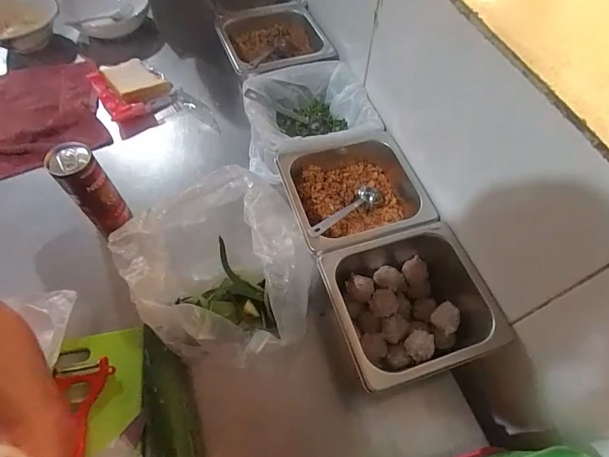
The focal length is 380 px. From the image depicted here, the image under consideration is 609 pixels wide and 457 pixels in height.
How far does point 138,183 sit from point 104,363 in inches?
12.83

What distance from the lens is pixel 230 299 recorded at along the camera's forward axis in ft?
1.607

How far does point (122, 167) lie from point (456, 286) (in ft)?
1.895

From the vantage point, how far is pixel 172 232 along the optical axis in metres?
0.469

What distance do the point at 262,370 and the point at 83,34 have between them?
29.31 inches

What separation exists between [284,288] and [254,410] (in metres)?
0.261

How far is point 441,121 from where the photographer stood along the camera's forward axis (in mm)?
490

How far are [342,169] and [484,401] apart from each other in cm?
36.6

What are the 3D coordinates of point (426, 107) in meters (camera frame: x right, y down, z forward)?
(0.162, -0.161, 0.498)

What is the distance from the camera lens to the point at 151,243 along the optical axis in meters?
0.465

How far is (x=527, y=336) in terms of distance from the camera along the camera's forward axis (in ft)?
1.283

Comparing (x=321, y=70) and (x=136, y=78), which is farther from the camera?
(x=136, y=78)

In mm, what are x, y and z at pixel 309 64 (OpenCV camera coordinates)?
(9, -266, 614)

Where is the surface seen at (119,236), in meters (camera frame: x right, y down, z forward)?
(-0.215, 0.009, 0.447)

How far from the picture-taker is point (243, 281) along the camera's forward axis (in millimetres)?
516

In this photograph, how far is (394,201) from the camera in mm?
538

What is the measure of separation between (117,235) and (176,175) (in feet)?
0.827

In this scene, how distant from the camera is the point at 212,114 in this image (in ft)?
2.248

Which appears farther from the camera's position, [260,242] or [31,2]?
[31,2]

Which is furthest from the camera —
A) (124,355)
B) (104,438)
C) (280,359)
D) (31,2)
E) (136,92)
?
(31,2)

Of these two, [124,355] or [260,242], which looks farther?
[124,355]

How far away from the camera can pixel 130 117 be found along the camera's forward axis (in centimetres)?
67.3

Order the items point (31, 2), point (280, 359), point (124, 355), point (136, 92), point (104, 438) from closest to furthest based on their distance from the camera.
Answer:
1. point (104, 438)
2. point (124, 355)
3. point (280, 359)
4. point (136, 92)
5. point (31, 2)
